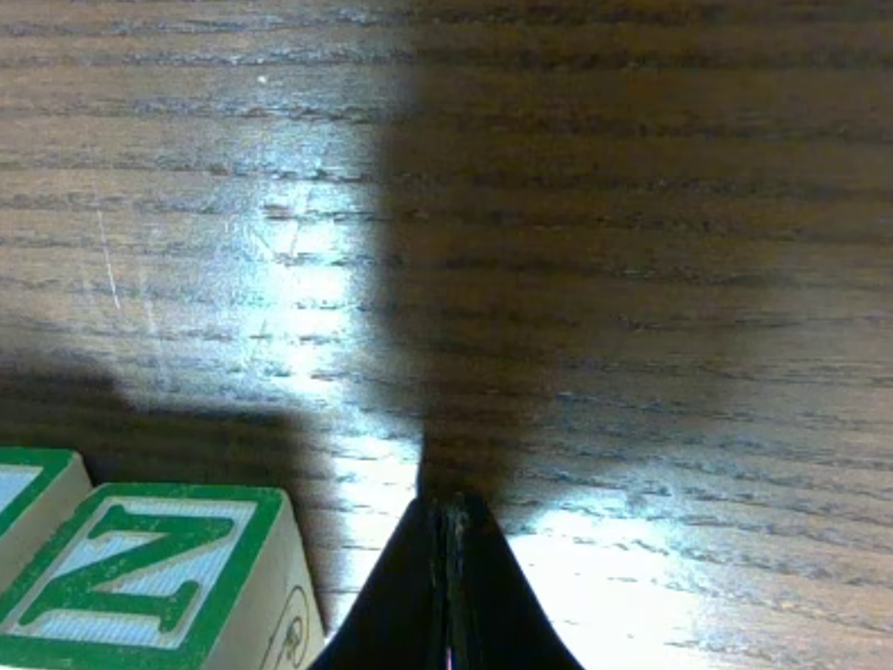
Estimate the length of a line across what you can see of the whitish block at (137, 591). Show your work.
Real span ≈ 3.6 cm
Endpoints: (7, 591), (312, 591)
Span in the image = 312 - 7 = 305 px
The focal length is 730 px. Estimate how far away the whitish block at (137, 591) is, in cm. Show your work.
Depth = focal length · real span / span in the image = 730 · 3.6 / 305 = 8.6 cm
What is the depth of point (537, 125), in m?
0.07
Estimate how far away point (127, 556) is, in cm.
8.7
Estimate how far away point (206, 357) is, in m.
0.09
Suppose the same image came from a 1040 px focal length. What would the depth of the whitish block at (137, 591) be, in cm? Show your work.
Depth = focal length · real span / span in the image = 1040 · 3.6 / 305 = 12.3 cm
